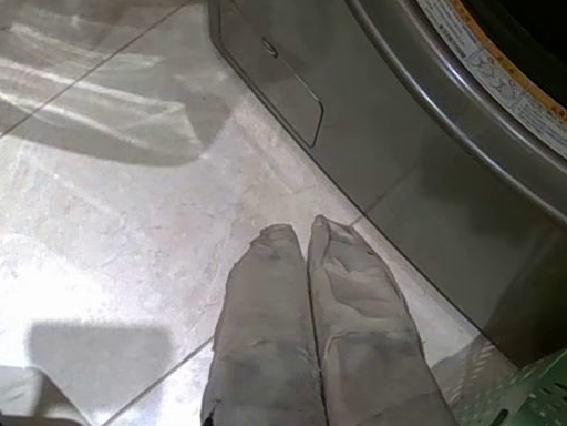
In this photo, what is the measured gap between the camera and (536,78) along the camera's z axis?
0.473 meters

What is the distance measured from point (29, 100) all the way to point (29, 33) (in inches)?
3.38

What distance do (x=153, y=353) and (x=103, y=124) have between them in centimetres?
27.1

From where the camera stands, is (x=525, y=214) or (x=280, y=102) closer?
(x=525, y=214)

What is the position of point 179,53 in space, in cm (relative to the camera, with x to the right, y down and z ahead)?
(-12.4, -18.8, 86.1)

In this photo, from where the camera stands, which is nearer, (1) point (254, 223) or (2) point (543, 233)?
(2) point (543, 233)

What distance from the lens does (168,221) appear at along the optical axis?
800mm

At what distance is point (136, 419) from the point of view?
73.4cm

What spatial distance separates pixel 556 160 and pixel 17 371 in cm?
56.4

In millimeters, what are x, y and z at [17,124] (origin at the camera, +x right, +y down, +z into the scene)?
(-308, -102, 819)

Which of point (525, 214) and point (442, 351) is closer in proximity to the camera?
point (525, 214)

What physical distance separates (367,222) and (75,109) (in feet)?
1.181

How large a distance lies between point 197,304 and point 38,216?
0.673ft

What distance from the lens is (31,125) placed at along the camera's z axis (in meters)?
0.820

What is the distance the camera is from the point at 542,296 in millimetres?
602

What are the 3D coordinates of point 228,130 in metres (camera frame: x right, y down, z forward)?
(-0.065, -0.095, 0.837)

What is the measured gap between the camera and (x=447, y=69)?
52.6 cm

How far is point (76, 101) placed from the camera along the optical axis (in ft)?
2.732

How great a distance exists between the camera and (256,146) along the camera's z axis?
834mm

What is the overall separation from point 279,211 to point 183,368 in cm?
20.6

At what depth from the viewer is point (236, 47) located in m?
0.792
